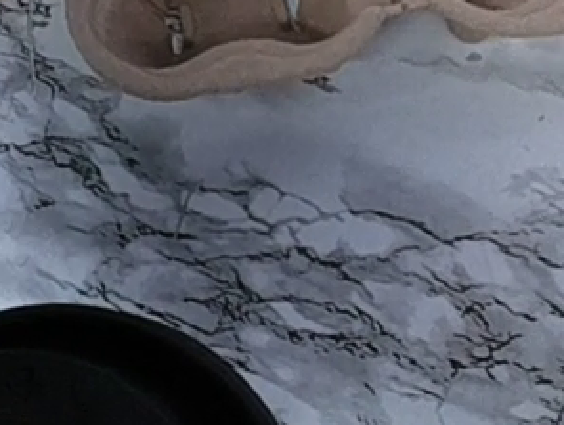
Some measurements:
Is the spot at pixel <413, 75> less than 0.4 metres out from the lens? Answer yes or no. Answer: yes
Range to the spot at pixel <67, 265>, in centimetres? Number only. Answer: 22.5
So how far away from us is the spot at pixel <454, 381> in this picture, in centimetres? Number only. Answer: 20.6
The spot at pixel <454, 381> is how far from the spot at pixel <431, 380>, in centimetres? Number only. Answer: 0.8
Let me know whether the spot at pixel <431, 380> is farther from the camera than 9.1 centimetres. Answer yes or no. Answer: yes
